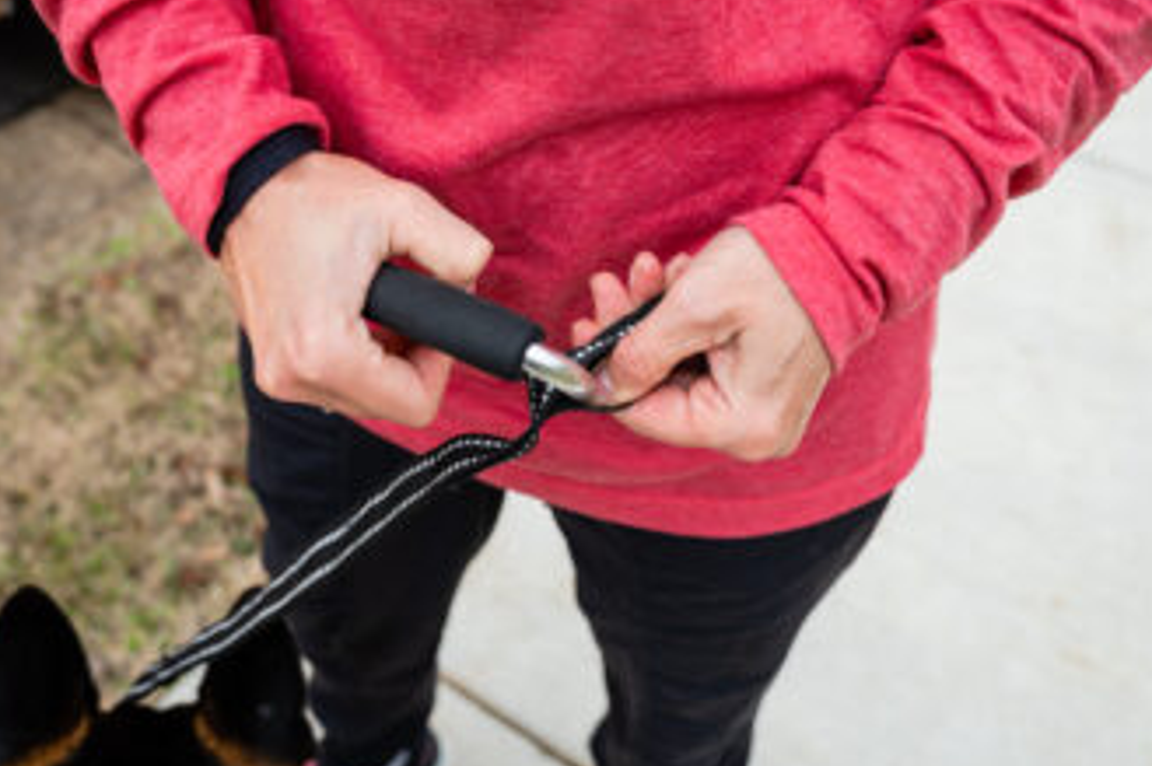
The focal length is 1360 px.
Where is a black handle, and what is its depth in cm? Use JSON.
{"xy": [449, 320], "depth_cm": 57.1}
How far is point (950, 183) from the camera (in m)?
0.59
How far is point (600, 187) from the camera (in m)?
0.65
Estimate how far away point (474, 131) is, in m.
0.64
